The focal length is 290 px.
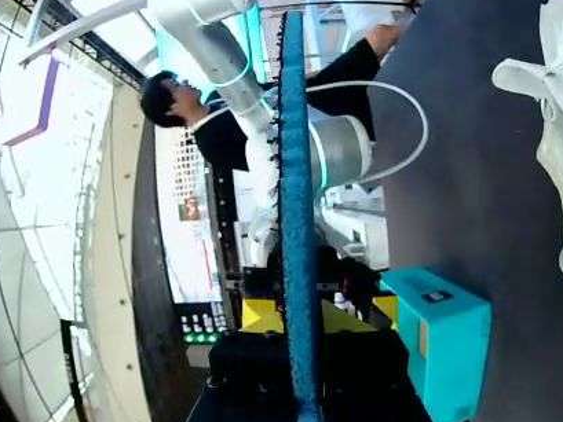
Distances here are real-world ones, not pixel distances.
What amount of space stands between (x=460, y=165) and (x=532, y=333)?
353 millimetres

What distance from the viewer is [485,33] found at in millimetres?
316

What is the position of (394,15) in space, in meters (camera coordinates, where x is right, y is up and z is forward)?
(0.833, 1.485, 1.730)

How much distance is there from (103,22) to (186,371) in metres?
7.502

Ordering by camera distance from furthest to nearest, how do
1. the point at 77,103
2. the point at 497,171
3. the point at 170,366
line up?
the point at 170,366
the point at 77,103
the point at 497,171

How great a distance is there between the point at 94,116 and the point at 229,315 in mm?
5380

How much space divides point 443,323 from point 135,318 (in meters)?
6.131

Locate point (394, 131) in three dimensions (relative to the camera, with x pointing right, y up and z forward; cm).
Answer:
(35.1, 24.8, 84.0)

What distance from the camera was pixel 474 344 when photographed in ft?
1.369

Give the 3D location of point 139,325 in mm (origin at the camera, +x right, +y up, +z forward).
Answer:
(-3000, -2413, 5275)

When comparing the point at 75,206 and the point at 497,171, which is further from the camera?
the point at 75,206

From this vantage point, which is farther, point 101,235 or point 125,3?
point 101,235

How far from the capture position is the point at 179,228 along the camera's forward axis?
6.562m

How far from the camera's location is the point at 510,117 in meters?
0.321

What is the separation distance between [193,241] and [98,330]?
121.00 inches

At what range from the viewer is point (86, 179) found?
462.3cm

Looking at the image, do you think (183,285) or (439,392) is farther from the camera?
(183,285)

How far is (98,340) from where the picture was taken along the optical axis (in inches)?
177.90

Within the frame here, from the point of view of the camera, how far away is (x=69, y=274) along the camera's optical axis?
4.227 m

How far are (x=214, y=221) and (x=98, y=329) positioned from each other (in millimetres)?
3630

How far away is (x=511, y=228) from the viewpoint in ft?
1.169

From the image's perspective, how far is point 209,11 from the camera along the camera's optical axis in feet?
1.268

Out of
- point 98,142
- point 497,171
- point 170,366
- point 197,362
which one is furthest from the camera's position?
point 197,362
